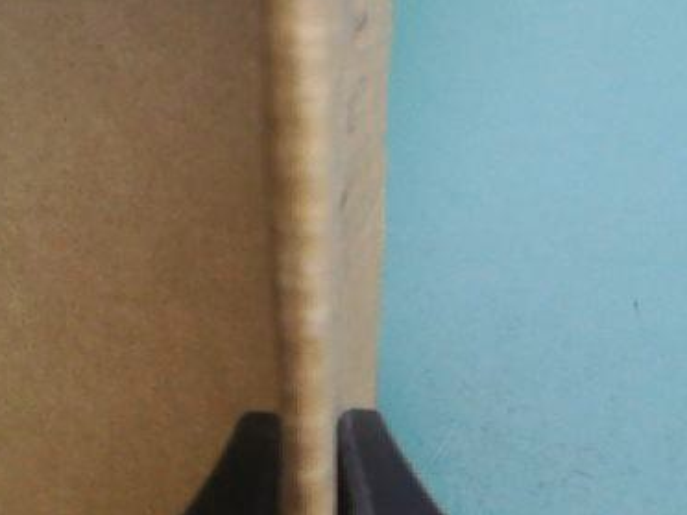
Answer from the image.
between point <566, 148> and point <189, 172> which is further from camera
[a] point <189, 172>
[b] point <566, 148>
b
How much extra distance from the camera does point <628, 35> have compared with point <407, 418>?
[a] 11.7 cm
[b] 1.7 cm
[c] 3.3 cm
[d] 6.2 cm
d
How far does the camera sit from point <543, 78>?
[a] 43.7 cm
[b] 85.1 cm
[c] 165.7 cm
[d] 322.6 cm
a
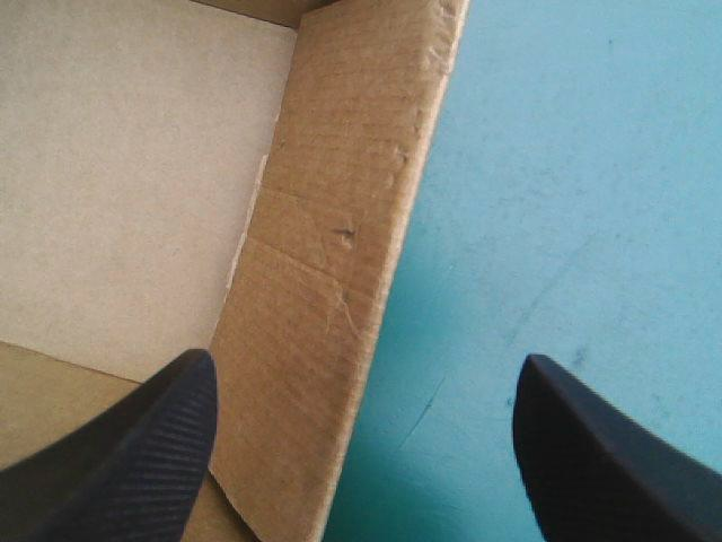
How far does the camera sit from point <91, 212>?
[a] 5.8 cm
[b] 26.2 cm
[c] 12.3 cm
b
